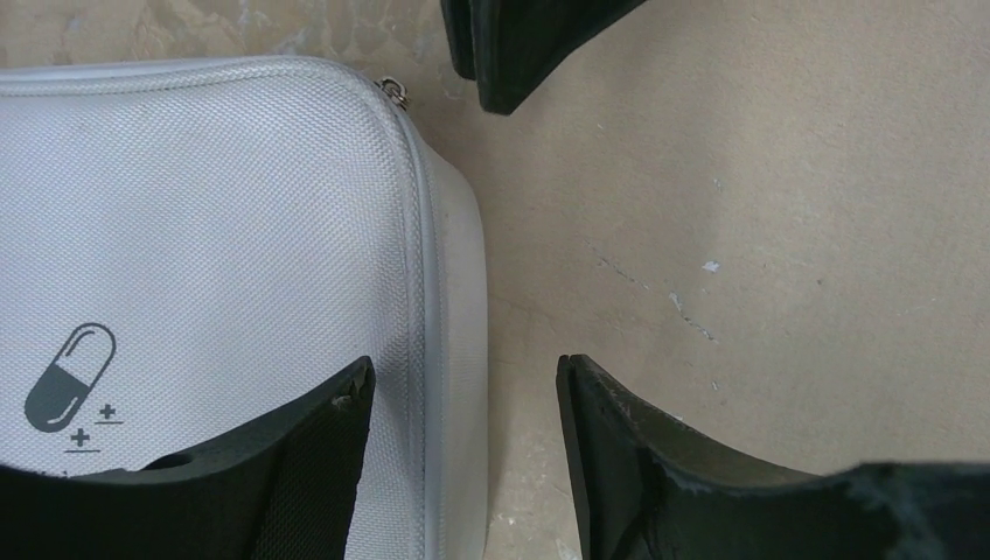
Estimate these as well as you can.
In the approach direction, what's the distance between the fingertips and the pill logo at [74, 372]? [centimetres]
1.0 centimetres
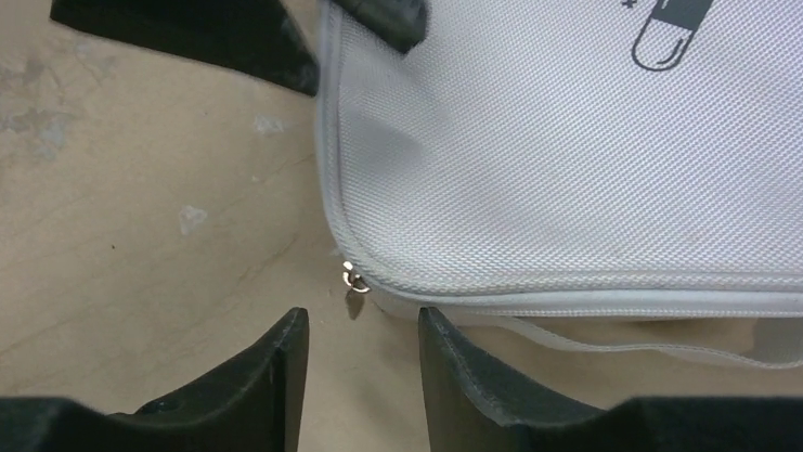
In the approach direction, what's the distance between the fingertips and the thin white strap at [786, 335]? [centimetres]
3.0 centimetres
